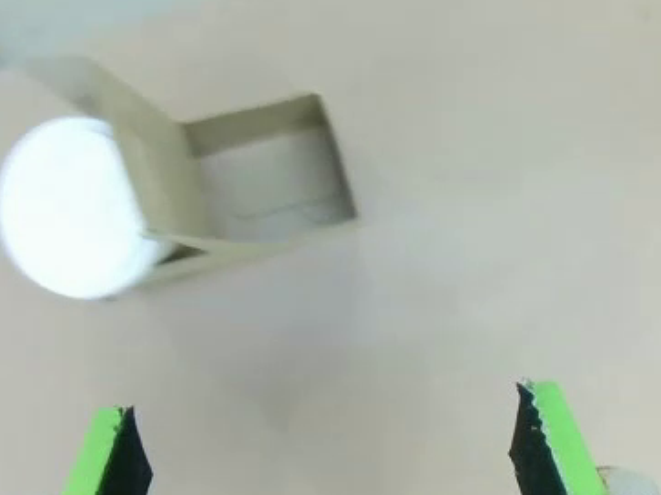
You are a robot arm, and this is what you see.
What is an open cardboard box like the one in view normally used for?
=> It is normally used for holding, storing or shipping things.
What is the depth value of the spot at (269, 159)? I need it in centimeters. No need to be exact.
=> 49cm.
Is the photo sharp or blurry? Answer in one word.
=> Blurry.
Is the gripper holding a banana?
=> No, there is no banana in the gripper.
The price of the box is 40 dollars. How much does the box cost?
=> The box costs 40 dollars.
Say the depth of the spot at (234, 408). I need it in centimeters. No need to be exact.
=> 47cm.
